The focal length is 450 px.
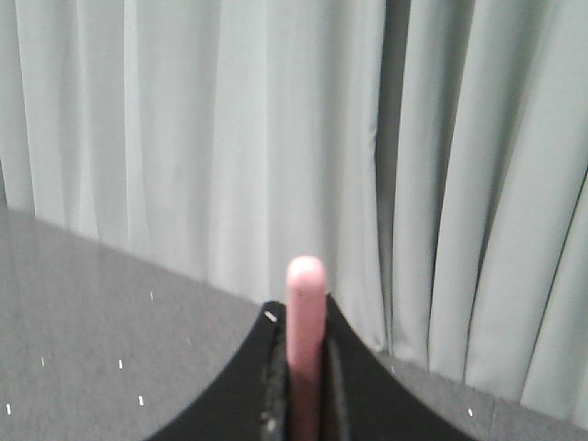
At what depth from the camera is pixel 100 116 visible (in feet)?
2.707

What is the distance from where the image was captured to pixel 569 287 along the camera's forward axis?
0.528 meters

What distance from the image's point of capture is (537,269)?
1.772 feet

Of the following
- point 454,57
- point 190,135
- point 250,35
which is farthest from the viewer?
point 190,135

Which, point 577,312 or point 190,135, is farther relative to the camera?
point 190,135

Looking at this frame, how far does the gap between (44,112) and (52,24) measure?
171 millimetres

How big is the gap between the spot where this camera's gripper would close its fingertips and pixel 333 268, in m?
0.595

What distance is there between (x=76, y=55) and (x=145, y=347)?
0.550 meters

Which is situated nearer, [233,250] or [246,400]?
[246,400]

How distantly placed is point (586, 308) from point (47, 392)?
2.115 ft

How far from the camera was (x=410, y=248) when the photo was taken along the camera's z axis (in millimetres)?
603

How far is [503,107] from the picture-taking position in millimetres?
522

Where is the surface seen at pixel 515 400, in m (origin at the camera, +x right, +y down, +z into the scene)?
(0.296, 0.251, 0.601)

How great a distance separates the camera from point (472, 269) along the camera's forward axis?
0.589 m

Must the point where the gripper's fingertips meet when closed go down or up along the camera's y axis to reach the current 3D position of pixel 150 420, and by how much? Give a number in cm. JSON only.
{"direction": "down", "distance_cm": 20.7}

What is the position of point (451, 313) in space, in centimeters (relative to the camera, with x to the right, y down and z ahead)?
(21.5, 13.9, 61.1)

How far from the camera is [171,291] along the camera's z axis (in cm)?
78.1

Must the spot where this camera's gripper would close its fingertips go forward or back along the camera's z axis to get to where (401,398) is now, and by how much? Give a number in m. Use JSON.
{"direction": "back", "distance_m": 0.046}

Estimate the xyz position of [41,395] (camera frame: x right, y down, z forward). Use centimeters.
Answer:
(-29.4, 21.9, 53.8)

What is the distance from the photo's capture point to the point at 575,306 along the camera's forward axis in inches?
21.04

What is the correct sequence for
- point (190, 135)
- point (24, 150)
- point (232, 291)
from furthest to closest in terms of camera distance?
point (24, 150)
point (232, 291)
point (190, 135)

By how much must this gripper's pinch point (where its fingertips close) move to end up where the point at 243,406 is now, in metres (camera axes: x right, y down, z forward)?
(-0.010, -0.002, -0.047)

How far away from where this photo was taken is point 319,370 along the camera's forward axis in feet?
0.293

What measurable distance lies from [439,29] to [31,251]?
0.805 m

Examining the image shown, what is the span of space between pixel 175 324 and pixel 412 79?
0.483 m

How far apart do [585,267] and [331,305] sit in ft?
1.707

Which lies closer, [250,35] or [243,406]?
[243,406]
